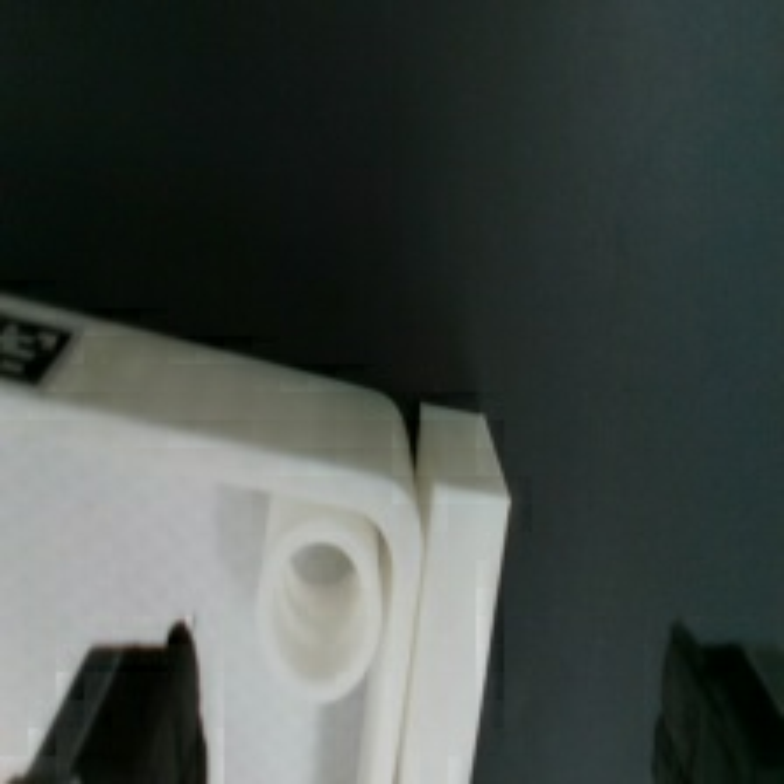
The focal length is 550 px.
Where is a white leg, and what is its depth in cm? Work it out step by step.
Position in the image: (463, 561)
Edge pixels: (422, 593), (495, 598)
Size in the image = √((495 − 422)² + (598 − 593)²) = 73 px
Physical size ≈ 2.0 cm
Distance = focal length × physical size ÷ size in the image = 550 × 2.0 ÷ 73 = 15.1 cm
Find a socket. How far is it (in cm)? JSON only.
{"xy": [316, 603], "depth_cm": 16.6}
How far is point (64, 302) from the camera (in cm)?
15.2
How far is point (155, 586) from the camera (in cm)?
17.2
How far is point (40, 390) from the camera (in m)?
0.128
